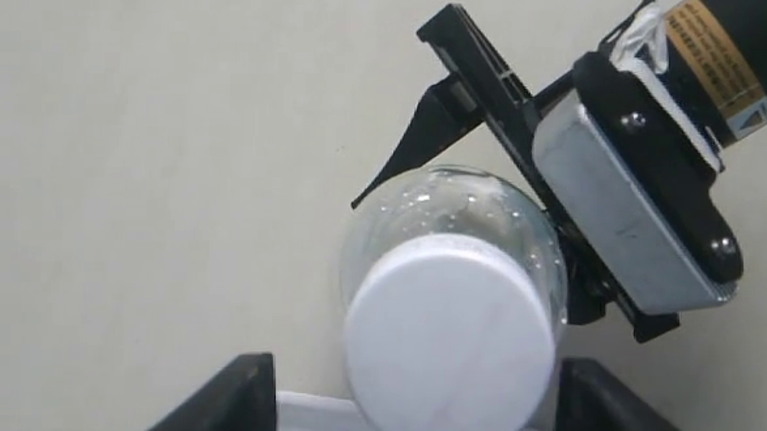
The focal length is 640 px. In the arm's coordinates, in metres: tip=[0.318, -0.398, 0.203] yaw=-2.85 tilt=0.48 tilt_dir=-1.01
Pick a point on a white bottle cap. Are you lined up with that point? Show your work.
White bottle cap: pixel (447, 344)
Going straight down, the gripper lands at: (428, 399)
Offset right in the picture ~ 0.004 m
Offset up in the picture ~ 0.011 m
Picture right, in the arm's axes = (cos(yaw), sin(yaw)) = (cos(-2.85), sin(-2.85)) = (-0.958, -0.287)
Picture up, in the arm's axes = (-sin(yaw), cos(yaw)) = (0.287, -0.958)
Move = offset right * picture right + offset up * picture up = 0.004 * (-0.958, -0.287) + 0.011 * (0.287, -0.958) = (-0.001, -0.012) m
New position = tip + move = (0.318, -0.398) + (-0.001, -0.012) = (0.317, -0.410) m
Distance to move = sqrt((-0.001)**2 + (-0.012)**2) = 0.012 m
Lined up (within 0.02 m)? 0.012 < 0.02, so yes
